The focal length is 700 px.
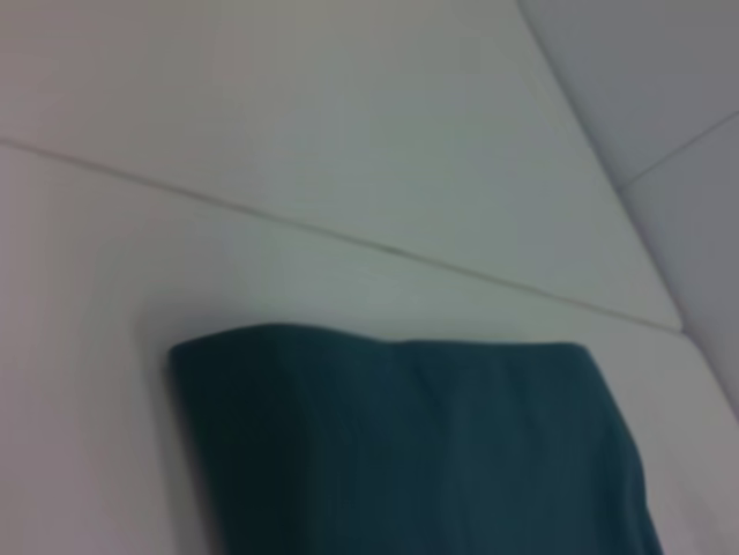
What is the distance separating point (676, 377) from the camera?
0.66 m

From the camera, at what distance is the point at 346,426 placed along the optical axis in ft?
0.90

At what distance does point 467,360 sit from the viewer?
1.182ft

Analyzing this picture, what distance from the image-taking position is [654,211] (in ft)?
2.72

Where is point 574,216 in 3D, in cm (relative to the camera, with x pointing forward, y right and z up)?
(70.4, 21.2, 6.5)

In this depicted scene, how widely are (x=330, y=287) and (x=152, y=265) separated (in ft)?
0.34

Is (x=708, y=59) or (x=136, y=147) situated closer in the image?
(x=136, y=147)

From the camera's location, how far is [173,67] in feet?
1.25

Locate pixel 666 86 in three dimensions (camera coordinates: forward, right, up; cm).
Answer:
(83.8, 35.9, 23.1)

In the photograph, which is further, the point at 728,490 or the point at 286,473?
the point at 728,490

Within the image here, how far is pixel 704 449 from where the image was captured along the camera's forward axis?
619 millimetres

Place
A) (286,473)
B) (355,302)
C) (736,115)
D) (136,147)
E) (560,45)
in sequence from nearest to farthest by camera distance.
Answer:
(286,473) → (136,147) → (355,302) → (736,115) → (560,45)

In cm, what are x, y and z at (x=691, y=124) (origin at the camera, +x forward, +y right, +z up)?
(81.2, 37.6, 18.0)

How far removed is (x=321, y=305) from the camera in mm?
360

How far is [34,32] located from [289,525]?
24.5 cm

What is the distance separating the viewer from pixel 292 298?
0.35 m

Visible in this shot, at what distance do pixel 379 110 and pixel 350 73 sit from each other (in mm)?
35

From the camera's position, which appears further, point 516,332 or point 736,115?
point 736,115

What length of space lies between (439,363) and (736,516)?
0.40 metres

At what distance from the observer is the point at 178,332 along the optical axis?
11.35 inches

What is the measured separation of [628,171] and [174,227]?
0.69 m

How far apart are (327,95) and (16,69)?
0.726 ft

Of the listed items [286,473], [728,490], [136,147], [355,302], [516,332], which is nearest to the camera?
[286,473]
